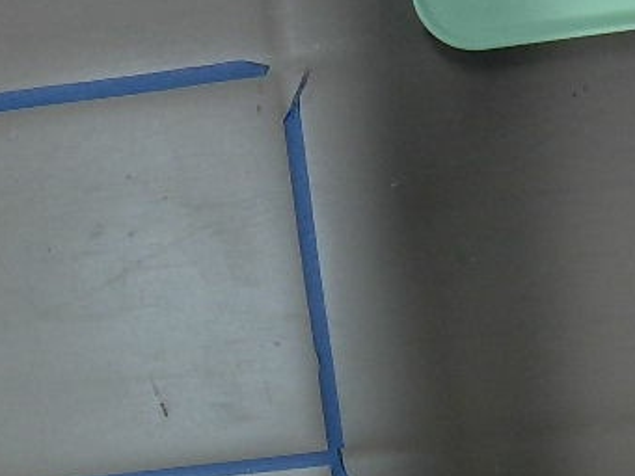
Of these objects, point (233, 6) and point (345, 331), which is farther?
point (345, 331)

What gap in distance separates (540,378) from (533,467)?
0.059 metres

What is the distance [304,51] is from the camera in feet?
1.561

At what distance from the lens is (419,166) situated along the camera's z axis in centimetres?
48.8

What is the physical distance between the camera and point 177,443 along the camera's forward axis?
0.529m

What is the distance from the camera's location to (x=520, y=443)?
523 millimetres

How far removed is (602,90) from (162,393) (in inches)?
12.20

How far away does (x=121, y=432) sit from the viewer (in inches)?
20.79

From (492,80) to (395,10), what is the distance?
0.215ft

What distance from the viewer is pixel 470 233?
496 millimetres

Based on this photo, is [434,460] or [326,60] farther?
[434,460]

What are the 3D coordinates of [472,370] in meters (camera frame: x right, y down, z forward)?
(0.093, 0.080, 0.514)

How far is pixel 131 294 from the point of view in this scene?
1.666 feet

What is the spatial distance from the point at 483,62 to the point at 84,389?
0.303 meters

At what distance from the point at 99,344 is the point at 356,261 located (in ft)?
0.532

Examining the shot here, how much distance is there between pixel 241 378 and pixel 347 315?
76 mm

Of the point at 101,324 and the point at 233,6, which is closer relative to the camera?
the point at 233,6

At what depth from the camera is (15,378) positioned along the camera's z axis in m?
0.522

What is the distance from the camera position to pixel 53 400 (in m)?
0.524

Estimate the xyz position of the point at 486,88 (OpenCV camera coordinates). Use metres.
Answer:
(0.093, -0.082, 0.478)

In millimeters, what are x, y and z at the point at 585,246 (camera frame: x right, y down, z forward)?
(155, 5, 496)
